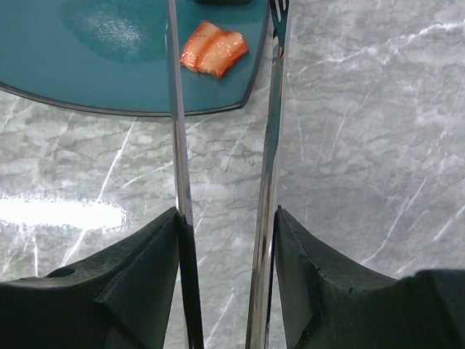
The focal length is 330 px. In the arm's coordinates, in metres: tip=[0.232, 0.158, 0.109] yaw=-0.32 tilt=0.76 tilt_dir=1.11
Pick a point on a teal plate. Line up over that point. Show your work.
Teal plate: at (77, 44)
Where the gripper would land: (215, 183)
Offset right in the picture: about -0.089 m
Offset up in the picture: about 0.095 m
Picture right, in the arm's axes = (cos(yaw), sin(yaw)) = (cos(-0.32), sin(-0.32)) = (0.949, -0.315)
Picture up, in the arm's axes = (-sin(yaw), cos(yaw)) = (0.315, 0.949)
Move = offset right * picture right + offset up * picture up = -0.089 * (0.949, -0.315) + 0.095 * (0.315, 0.949) = (-0.055, 0.118) m
Target = tip + move = (0.232, 0.158) + (-0.055, 0.118) = (0.177, 0.276) m
Distance to move = sqrt((-0.055)^2 + 0.118^2) = 0.130 m
Lined up to begin with (within 0.02 m)? 0.130 >= 0.02, so no
